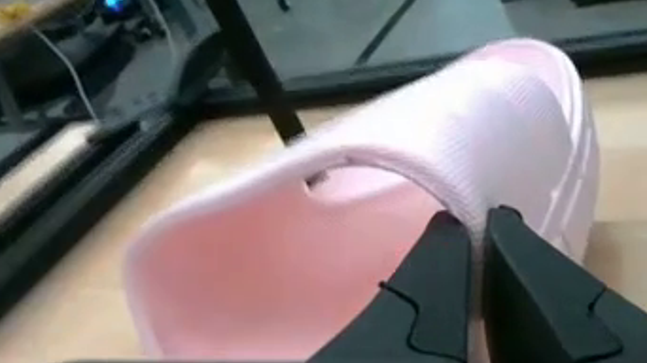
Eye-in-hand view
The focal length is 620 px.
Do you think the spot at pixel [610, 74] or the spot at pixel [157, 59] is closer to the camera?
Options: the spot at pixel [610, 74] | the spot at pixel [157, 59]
the spot at pixel [610, 74]

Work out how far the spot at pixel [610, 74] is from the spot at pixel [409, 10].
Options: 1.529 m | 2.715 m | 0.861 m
2.715 m

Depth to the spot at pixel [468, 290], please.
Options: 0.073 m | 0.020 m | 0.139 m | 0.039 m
0.073 m

